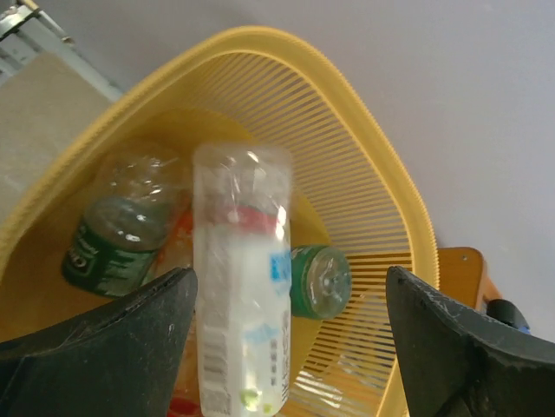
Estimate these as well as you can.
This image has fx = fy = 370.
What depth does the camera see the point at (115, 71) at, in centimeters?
43.8 centimeters
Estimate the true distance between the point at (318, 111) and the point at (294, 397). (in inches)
9.0 inches
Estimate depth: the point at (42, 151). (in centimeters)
39.5 centimeters
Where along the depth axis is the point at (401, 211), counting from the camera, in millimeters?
285 millimeters
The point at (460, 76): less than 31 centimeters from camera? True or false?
true
